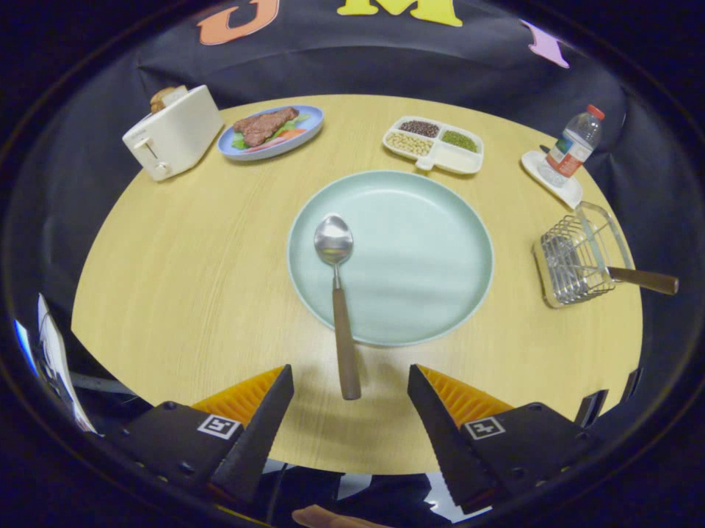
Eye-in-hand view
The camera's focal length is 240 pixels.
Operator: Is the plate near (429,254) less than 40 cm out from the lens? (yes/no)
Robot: Yes.
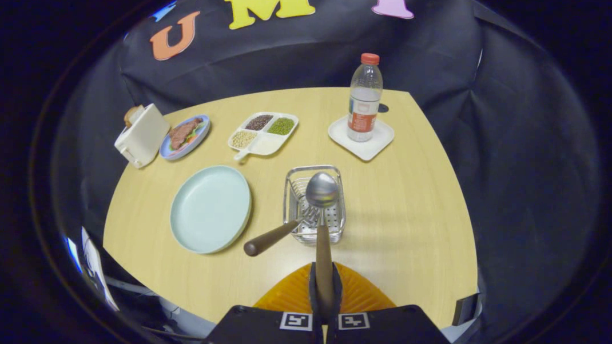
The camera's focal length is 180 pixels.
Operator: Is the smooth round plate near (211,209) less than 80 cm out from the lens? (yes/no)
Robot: Yes.
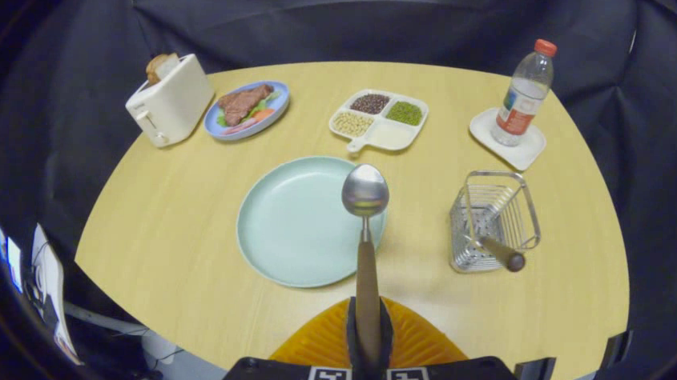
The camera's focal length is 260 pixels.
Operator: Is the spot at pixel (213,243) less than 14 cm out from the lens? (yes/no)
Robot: No.
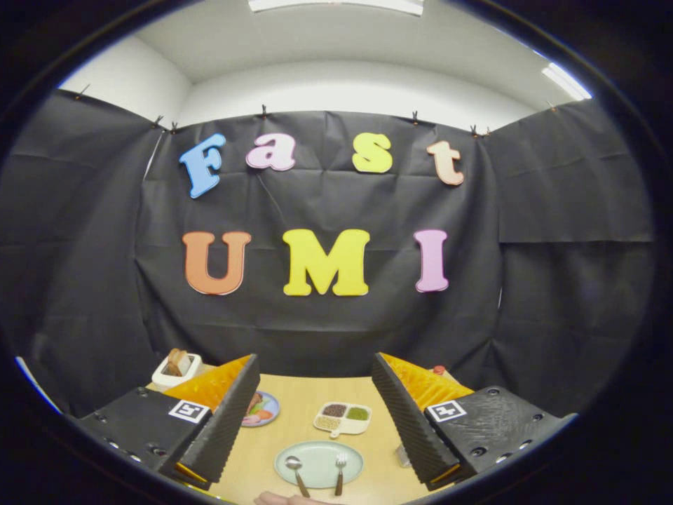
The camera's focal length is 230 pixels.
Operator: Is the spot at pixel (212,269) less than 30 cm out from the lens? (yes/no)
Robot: No.
